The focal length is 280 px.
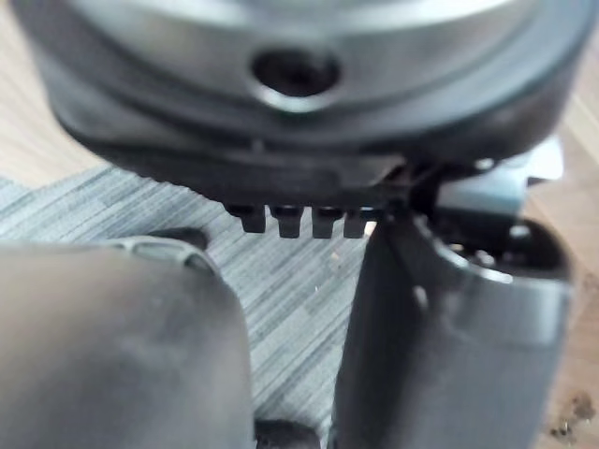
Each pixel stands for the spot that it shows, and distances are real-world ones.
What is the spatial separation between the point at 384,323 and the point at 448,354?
0.040 feet

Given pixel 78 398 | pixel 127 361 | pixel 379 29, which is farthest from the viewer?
pixel 127 361

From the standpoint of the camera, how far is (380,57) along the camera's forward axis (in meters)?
0.042

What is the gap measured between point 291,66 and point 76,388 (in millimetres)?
126

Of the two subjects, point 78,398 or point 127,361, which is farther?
point 127,361

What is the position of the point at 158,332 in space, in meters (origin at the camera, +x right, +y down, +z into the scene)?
(-0.080, 0.048, 0.146)

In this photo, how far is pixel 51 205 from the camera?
495 millimetres

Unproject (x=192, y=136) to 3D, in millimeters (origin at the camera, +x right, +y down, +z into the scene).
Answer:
(-22, -19, 52)

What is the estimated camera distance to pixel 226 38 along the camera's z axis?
0.042 meters

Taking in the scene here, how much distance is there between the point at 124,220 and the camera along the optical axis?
522 millimetres

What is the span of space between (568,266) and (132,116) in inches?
2.94

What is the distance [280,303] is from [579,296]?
0.696 meters

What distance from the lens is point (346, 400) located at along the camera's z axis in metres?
0.064

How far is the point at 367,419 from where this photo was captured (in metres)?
0.055

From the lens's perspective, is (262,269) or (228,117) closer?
(228,117)

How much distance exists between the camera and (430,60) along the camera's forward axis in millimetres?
41

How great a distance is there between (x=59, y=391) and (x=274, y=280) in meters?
0.493

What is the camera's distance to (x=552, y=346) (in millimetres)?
40

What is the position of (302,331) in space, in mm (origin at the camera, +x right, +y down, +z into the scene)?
(-20, 195, 594)

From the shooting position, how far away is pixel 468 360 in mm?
42

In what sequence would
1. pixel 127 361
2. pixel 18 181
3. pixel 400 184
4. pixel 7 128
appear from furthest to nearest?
pixel 18 181 > pixel 7 128 > pixel 127 361 > pixel 400 184

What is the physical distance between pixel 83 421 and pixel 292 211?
10.5 cm

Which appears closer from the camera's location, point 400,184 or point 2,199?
point 400,184
